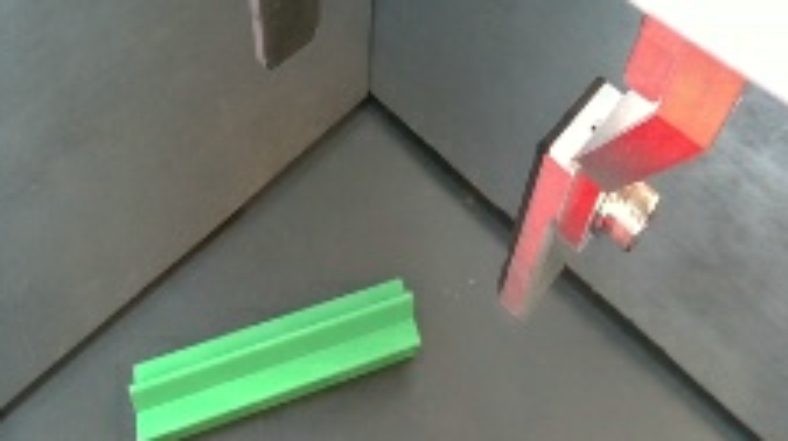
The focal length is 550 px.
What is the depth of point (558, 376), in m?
0.312
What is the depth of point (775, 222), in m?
0.283
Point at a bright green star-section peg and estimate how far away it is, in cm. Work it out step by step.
Position in the image: (278, 365)
Opposite edges: (134, 410), (413, 317)
Apparent size = √((413 - 134)² + (410 - 317)²) = 294 px
Actual size ≈ 15.0 cm
Distance from the camera = focal length × actual size / apparent size = 550 × 15.0 / 294 = 28.1 cm
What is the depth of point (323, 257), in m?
0.349
